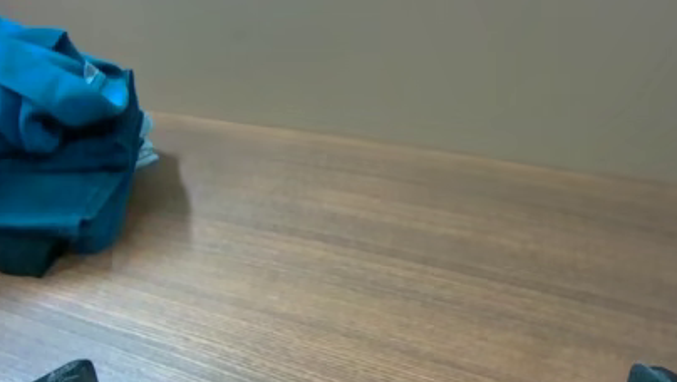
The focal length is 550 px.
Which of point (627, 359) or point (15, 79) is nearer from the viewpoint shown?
point (627, 359)

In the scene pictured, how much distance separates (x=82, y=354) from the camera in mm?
374

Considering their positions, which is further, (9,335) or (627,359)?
(9,335)

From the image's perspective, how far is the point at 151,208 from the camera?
0.547m

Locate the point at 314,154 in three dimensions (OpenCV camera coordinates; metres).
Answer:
(-0.027, -0.042, 0.647)

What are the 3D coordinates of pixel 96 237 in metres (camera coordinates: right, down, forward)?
(-0.204, 0.039, 0.473)

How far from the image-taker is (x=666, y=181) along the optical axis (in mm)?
544

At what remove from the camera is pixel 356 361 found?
0.353 meters

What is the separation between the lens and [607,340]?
0.354 meters

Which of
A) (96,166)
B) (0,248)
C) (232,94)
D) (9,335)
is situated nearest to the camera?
(9,335)

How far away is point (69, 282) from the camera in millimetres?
445

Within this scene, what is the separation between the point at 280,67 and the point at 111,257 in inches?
12.72

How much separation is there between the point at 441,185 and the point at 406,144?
0.358ft

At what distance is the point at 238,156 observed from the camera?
651 millimetres

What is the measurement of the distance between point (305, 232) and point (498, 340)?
7.97 inches

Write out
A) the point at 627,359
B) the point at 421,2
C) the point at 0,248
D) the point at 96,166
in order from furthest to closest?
the point at 421,2, the point at 96,166, the point at 0,248, the point at 627,359

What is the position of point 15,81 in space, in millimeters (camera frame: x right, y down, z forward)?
(-259, -88, 453)

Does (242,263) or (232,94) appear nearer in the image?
(242,263)

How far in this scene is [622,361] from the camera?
338 mm

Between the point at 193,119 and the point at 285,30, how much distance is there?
199 millimetres

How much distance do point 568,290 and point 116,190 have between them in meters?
0.397

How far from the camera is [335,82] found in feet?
2.181

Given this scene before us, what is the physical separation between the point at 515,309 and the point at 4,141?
42.2 cm
